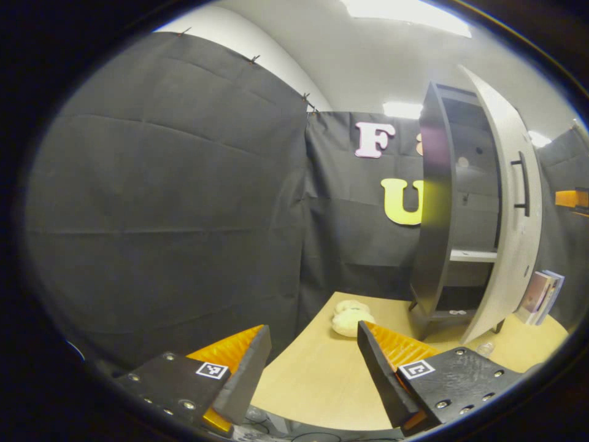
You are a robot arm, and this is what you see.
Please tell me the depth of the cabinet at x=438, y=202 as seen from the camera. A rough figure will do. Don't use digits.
Fifty-six centimetres
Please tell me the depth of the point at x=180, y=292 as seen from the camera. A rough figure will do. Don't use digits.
Sixty-three centimetres
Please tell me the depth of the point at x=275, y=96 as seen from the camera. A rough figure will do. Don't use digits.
One hundred nineteen centimetres
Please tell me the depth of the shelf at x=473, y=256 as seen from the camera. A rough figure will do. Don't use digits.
Forty-two centimetres
